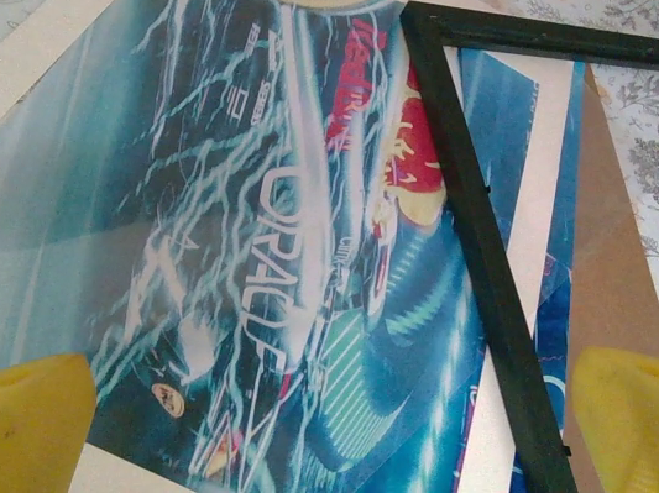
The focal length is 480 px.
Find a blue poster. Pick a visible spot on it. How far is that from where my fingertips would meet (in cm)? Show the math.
Where the fingertips would meet: at (331, 373), depth: about 9.4 cm
Blue poster: at (207, 211), depth: about 22.4 cm
Ahead = object depth - fingertip depth = 22.4 - 9.4 = 13.0 cm
Right of the fingertips: about -5.5 cm
Down from the fingertips: about -2.8 cm
Total distance = sqrt(ahead^2 + right^2 + down^2) = sqrt(13.0^2 + (-5.5)^2 + (-2.8)^2) = 14.4 cm
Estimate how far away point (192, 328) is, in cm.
20.1
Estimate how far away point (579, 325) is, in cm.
26.7
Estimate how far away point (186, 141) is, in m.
0.235
